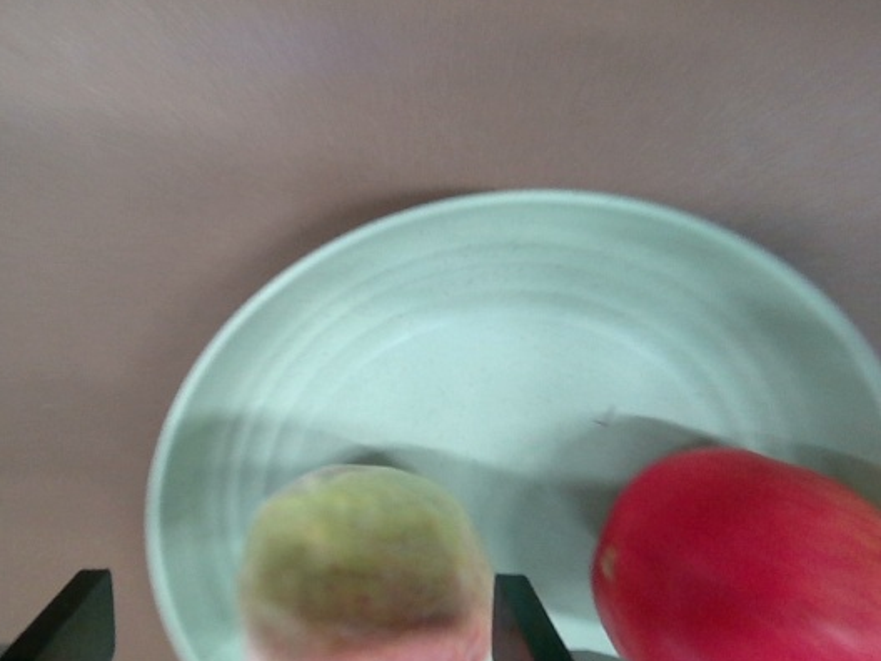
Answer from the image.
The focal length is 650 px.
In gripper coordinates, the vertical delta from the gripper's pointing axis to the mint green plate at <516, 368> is 0.050m up.
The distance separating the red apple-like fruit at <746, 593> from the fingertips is 0.106m.
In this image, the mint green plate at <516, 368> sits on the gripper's right.
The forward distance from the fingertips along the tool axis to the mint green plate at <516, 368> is 0.046m.
